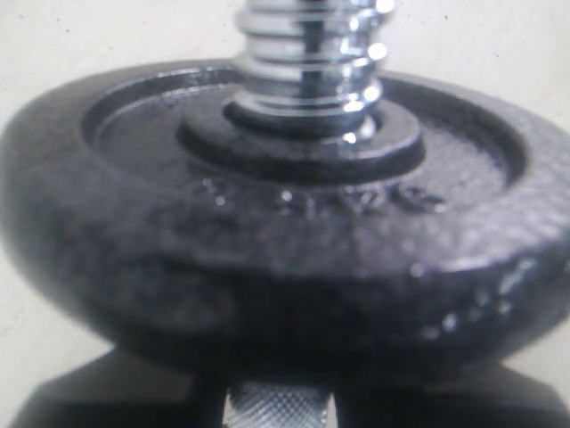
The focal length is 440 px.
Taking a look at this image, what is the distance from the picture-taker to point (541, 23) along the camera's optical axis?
23.5cm

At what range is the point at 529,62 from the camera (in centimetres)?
23.2

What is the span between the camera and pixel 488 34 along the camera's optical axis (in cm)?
23.0

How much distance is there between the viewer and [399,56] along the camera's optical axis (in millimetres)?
221

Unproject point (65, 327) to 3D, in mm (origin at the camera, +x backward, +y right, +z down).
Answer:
(-194, -95, 58)

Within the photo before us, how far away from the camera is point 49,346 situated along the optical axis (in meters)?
0.193

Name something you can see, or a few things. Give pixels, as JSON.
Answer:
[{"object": "threaded bar", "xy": [306, 53]}]

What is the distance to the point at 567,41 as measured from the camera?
23.6cm

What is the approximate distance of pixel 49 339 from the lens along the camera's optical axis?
0.193m

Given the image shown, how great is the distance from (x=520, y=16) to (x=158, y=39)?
186 mm

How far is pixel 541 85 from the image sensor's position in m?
0.233

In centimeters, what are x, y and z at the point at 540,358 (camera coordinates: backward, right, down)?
(-23.0, 13.3, 8.5)

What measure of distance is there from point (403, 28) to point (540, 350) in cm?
18.0
